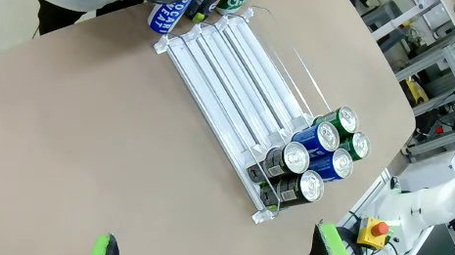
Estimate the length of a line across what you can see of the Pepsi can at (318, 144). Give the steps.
Real size ≈ 5.3 cm
Edge pixels: (310, 126), (323, 155)
Apparent size = sqrt((323 - 310)^2 + (155 - 126)^2) = 32 px
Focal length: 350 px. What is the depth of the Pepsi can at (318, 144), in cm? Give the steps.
Depth = focal length * real size / apparent size = 350 * 5.3 / 32 = 58.0 cm
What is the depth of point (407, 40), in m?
2.717
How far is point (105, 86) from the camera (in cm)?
58.4
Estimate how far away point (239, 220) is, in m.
0.621
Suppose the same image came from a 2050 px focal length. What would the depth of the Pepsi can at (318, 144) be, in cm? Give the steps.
Depth = focal length * real size / apparent size = 2050 * 5.3 / 32 = 339.5 cm
